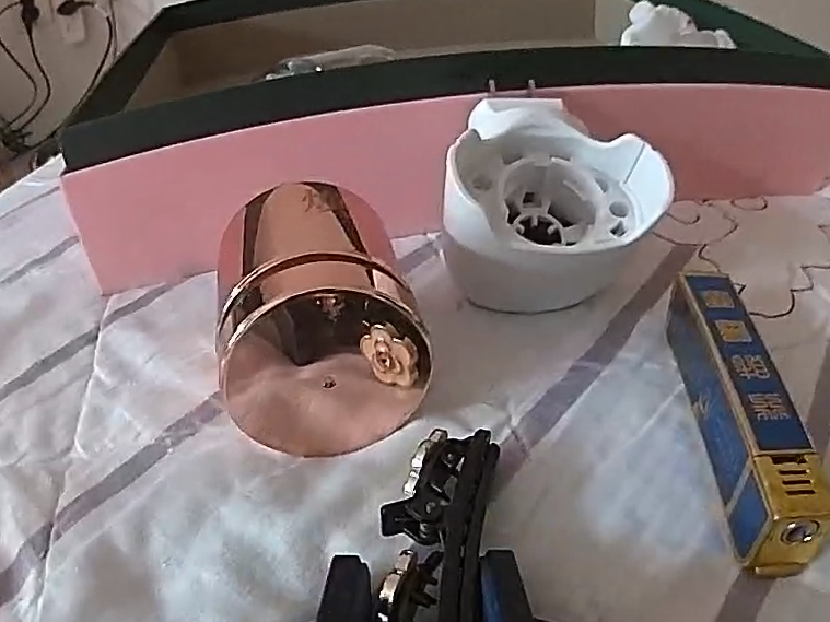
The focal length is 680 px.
### Splitting the photo down the middle, which half would be safe to throw away if the blue tin near (755, 412) is needed, right or left?
Left.

### Moving straight from the camera at a steady speed, which of the white shell or the hair clip would be reached later?
The white shell.

### Would `dist(the white shell) < dist(the hair clip)` evaluate to true, with dist measured from the camera?
No.

### If the image is revealed gradually from the bottom up, which of the hair clip or the white shell appears first?
The hair clip.

